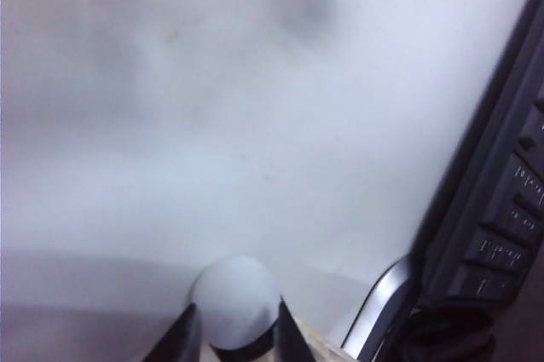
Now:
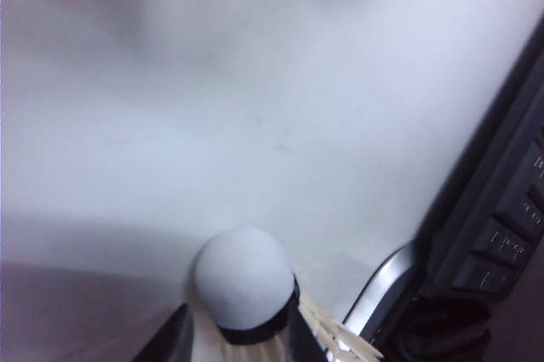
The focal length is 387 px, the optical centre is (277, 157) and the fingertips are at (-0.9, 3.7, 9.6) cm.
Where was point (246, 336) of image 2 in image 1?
[239, 354]
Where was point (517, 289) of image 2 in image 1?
[523, 294]
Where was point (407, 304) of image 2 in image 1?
[406, 317]
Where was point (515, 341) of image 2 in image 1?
[524, 347]
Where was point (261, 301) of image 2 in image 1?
[250, 324]
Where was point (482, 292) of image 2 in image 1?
[481, 300]
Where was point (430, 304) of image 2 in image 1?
[431, 315]
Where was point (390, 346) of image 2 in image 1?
[395, 357]
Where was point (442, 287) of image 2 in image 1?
[436, 296]
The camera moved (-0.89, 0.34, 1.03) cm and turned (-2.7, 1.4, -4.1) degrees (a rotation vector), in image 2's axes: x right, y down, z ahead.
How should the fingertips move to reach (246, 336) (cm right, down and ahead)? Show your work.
Match in image 1: (239, 354)
Lens distortion: small
Without the rotation = (239, 354) rotated by (2.7, -1.4, 4.1) degrees = (217, 329)
Shift in x = 217 - 246 = -29 px
Pixels from centre = 217 - 277 = -60 px
Depth = (focal length * move right - pixels from centre * move ahead) / shift = (387 * (-0.89) - (-60) * 1.03) / (-29) = (-344.43 - (-61.8)) / (-29) = -282.63 / (-29) = 9.7 cm
Right of the camera = (x - centre x) * depth / focal length = (246 - 277) * 9.7 / 387 = -0.8 cm
Down from the camera = (y - centre y) * depth / focal length = (336 - 157) * 9.7 / 387 = 4.5 cm
Offset = (right, down, depth) - fingertips = (-0.8, 4.5, 9.7) - (-0.9, 3.7, 9.6) = (0.1, 0.8, 0.1) cm
Between the fingers? yes
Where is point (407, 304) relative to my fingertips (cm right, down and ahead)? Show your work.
Match in image 1: (406, 317)
Lens distortion: small
Without the rotation = (406, 317) rotated by (2.7, -1.4, 4.1) degrees = (383, 303)
Shift in x = 383 - 407 = -24 px
Pixels from centre = 383 - 277 = 106 px
Depth = (focal length * move right - pixels from centre * move ahead) / shift = (387 * (-0.89) - 106 * 1.03) / (-24) = (-344.43 - 109.18) / (-24) = -453.61 / (-24) = 18.9 cm
Right of the camera = (x - centre x) * depth / focal length = (407 - 277) * 18.9 / 387 = 6.3 cm
Down from the camera = (y - centre y) * depth / focal length = (304 - 157) * 18.9 / 387 = 7.2 cm
Offset = (right, down, depth) - fingertips = (6.3, 7.2, 18.9) - (-0.9, 3.7, 9.6) = (7.2, 3.5, 9.3) cm
Between the fingers? no
